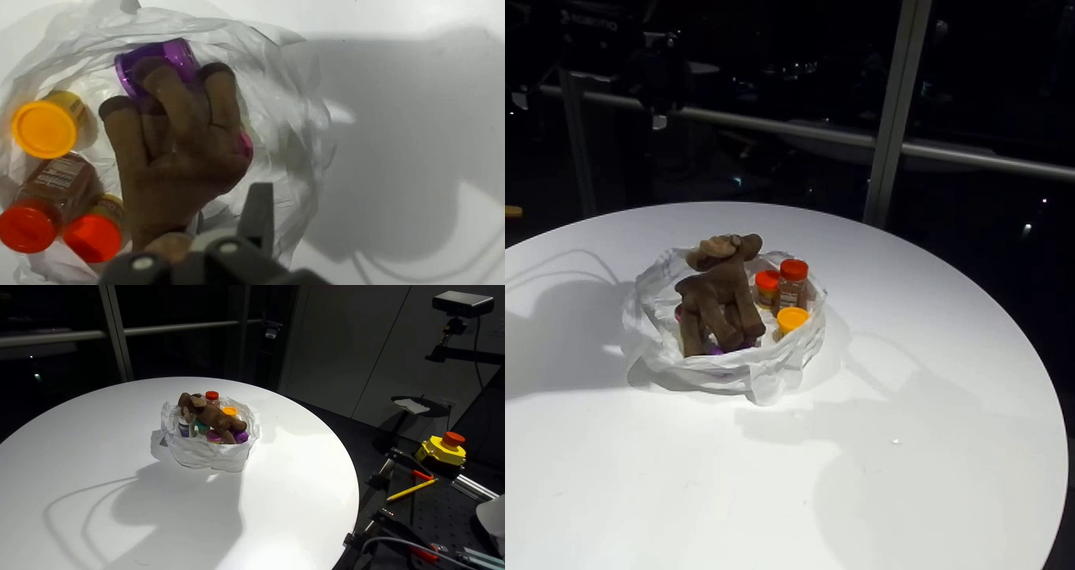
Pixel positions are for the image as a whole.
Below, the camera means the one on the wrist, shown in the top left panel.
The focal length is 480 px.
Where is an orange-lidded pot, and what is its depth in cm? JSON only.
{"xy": [44, 128], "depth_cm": 40.8}
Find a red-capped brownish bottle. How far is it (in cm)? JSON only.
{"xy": [59, 183], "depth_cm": 41.6}
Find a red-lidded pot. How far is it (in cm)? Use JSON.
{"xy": [92, 237], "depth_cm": 44.8}
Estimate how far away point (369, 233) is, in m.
0.56
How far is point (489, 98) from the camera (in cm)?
50.7
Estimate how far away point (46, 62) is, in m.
0.38
